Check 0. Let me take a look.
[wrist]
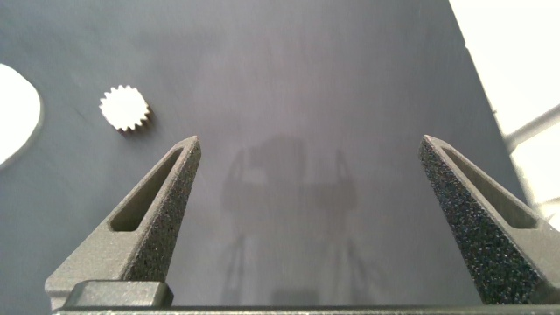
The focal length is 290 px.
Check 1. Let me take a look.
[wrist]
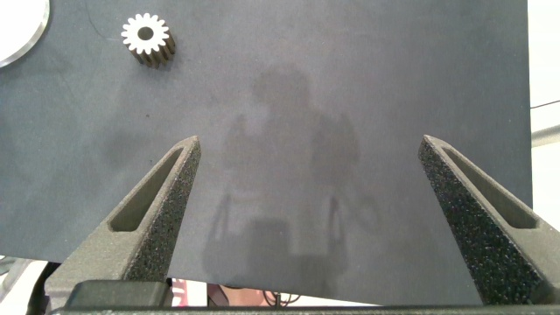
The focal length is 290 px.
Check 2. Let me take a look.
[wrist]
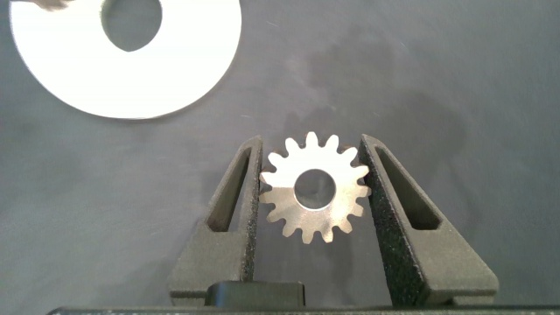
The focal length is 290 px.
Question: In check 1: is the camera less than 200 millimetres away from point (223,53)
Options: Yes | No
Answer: No

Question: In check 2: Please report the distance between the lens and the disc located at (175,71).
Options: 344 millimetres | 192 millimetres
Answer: 192 millimetres

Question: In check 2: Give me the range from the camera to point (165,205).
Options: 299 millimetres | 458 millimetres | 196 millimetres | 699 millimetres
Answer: 196 millimetres

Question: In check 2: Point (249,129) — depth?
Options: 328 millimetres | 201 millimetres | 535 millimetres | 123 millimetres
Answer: 201 millimetres

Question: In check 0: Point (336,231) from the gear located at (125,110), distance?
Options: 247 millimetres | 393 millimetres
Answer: 247 millimetres

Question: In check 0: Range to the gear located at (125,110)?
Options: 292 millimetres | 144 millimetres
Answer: 292 millimetres

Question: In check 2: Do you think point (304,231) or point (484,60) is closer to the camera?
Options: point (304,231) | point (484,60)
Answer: point (304,231)

